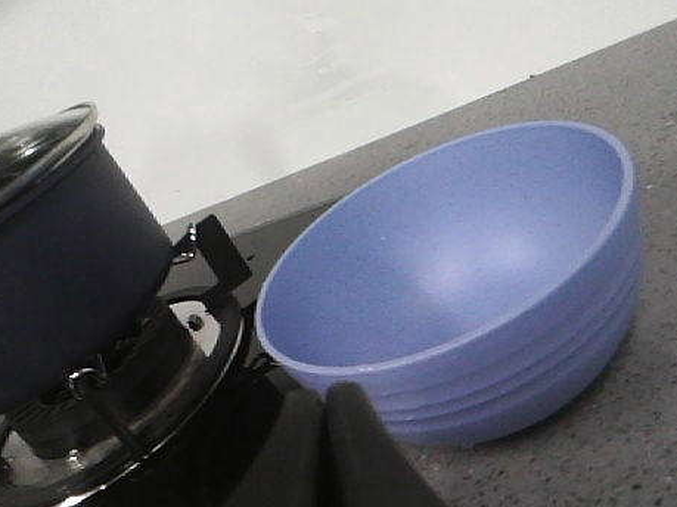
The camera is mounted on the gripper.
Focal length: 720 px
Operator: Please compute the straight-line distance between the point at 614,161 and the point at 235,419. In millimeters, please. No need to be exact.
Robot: 218 millimetres
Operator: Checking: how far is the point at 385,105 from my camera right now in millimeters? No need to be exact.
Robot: 590 millimetres
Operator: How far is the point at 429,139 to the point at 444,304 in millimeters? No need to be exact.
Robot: 243 millimetres
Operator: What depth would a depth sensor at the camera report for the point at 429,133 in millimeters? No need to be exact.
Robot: 559 millimetres
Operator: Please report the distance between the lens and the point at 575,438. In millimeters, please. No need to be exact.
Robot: 254 millimetres
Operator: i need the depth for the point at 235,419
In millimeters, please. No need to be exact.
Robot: 364 millimetres
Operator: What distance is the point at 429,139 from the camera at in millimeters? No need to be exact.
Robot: 550 millimetres
